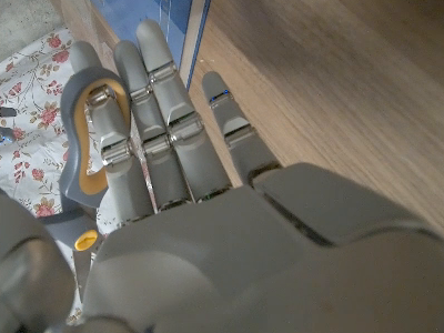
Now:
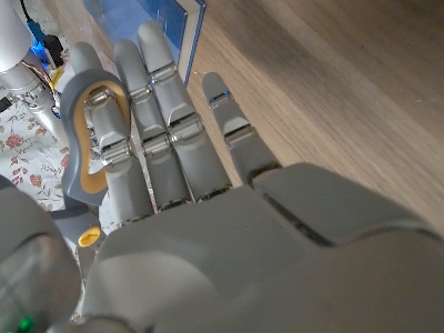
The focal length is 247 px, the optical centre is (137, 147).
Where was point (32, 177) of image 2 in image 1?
[34, 171]
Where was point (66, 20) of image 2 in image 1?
[68, 11]
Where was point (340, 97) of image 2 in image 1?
[371, 83]
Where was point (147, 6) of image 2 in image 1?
out of view
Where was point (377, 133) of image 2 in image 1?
[417, 126]
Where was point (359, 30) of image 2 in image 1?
[402, 0]
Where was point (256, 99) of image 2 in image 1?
[270, 88]
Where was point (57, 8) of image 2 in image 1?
out of view
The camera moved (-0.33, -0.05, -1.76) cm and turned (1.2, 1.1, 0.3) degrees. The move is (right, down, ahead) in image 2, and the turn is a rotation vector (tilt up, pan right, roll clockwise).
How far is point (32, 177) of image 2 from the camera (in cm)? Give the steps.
In image 1: (34, 171)
Lens distortion: small
With the camera's turn undone = (34, 171) rotated by (-1.2, -1.1, -0.3) degrees = (28, 177)
Disparity in x = 28 − 32 = -4 px, too small to triangulate
Depth ≈ 79.7 cm
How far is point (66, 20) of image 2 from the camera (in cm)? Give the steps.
In image 1: (68, 11)
Lens distortion: small, but non-square pixels can throw off triangulation
Depth ≈ 74.5 cm
